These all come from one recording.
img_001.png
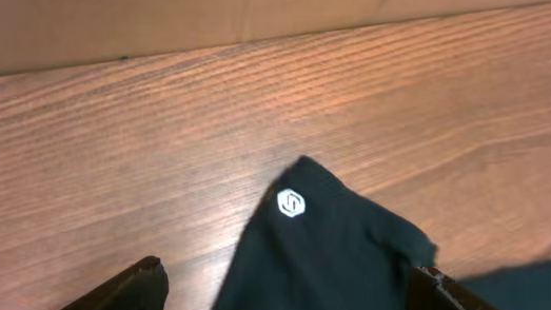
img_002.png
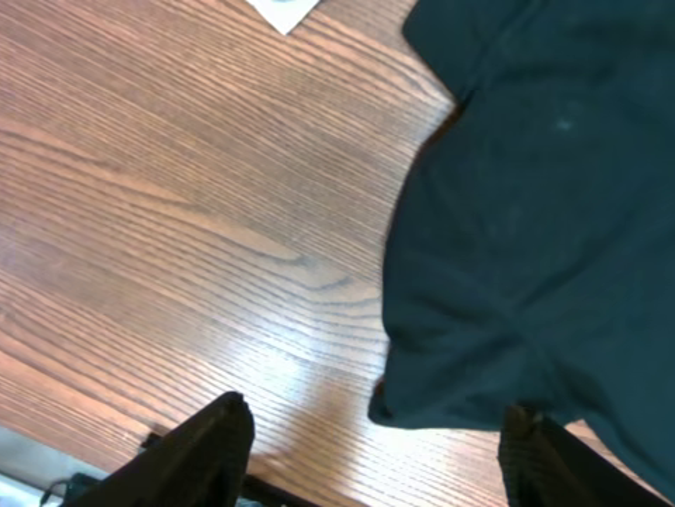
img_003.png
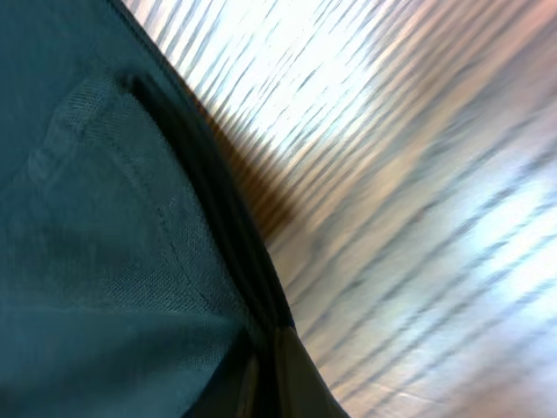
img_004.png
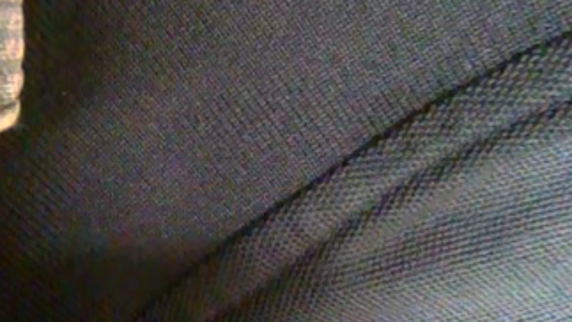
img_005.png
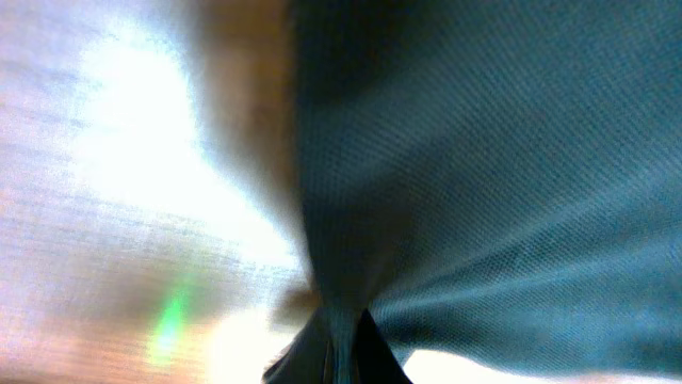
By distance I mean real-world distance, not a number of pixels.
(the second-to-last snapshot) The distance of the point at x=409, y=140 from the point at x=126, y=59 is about 0.046 m.
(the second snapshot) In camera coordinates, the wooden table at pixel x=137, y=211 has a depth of 0.366 m.
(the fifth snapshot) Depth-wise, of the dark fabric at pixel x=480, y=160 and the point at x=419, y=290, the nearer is the dark fabric at pixel x=480, y=160.
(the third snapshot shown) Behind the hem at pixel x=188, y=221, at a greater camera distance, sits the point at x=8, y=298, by 0.024 m.
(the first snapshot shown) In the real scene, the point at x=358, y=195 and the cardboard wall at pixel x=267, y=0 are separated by 0.174 m, point to point.
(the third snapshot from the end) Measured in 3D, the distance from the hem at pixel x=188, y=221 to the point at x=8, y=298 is 0.093 m.
